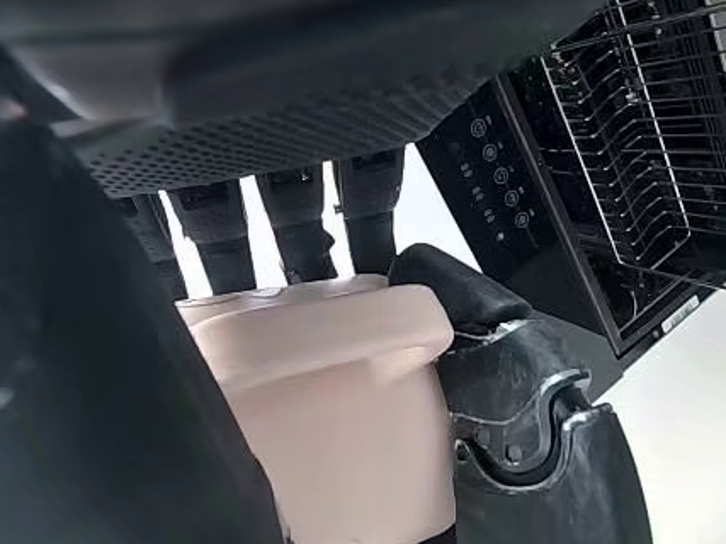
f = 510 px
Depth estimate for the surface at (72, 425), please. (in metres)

0.045 metres.

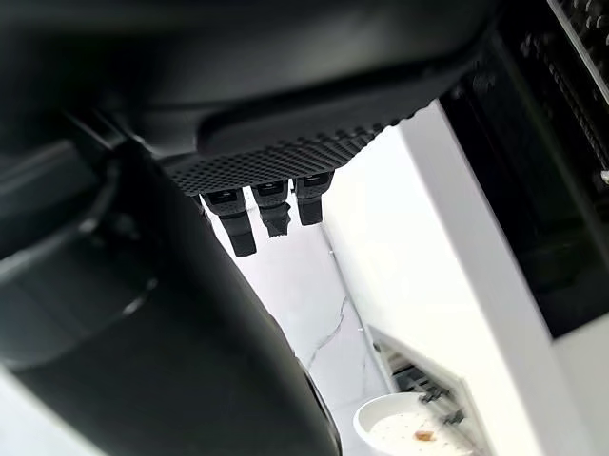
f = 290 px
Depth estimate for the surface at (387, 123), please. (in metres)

0.076 metres.

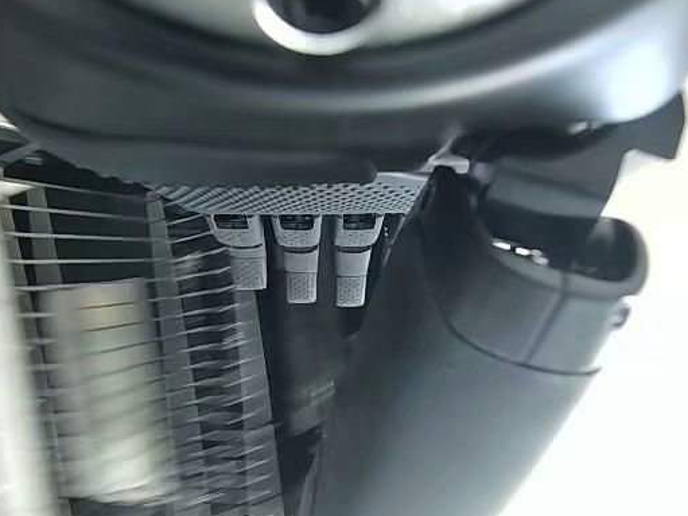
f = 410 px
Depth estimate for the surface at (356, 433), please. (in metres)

0.083 metres.

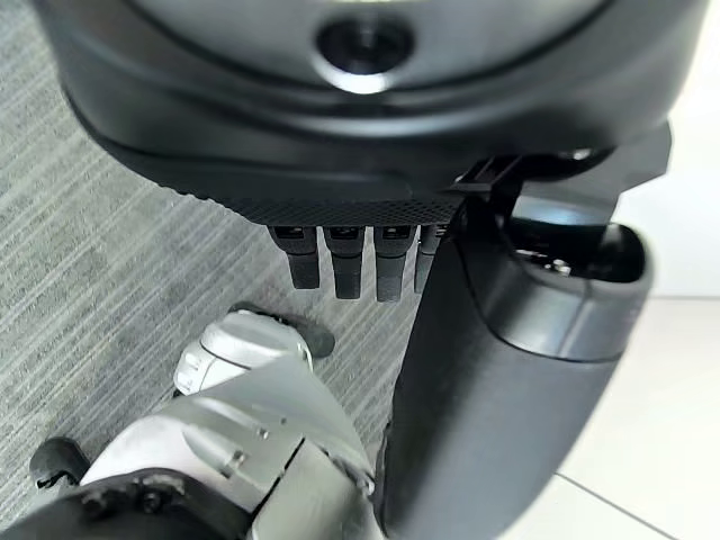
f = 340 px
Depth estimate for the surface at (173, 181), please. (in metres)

0.062 metres.

